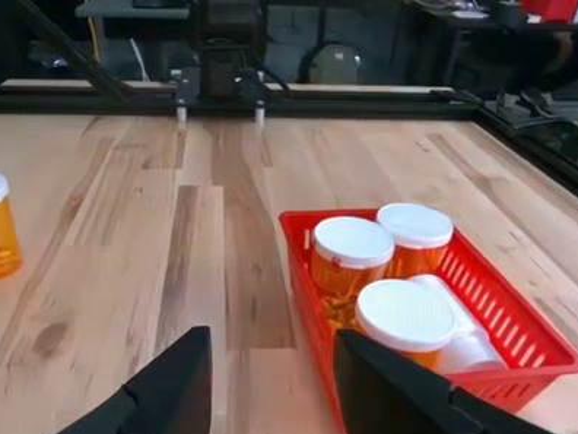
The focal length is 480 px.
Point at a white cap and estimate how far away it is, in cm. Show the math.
Pixel: (419, 225)
Endpoints: (383, 226), (453, 226)
Span in the image = 453 - 383 = 70 px
Real span ≈ 4.3 cm
Distance = focal length * real span / span in the image = 480 * 4.3 / 70 = 29.5 cm
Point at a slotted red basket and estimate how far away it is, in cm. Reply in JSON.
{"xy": [539, 355], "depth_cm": 22.7}
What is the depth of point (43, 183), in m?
0.475
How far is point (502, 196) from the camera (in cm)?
47.6
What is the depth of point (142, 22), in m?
1.082
